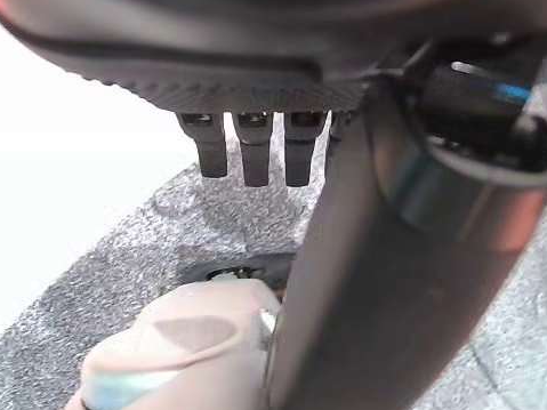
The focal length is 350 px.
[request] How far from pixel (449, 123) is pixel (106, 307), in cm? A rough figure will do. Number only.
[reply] 49
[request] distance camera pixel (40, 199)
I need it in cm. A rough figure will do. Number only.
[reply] 46
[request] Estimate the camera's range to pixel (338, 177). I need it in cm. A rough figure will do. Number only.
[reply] 6
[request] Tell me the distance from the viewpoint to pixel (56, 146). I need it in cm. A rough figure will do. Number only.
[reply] 47
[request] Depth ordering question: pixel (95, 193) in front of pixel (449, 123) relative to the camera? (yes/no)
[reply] No.
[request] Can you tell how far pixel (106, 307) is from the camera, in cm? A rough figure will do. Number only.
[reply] 45
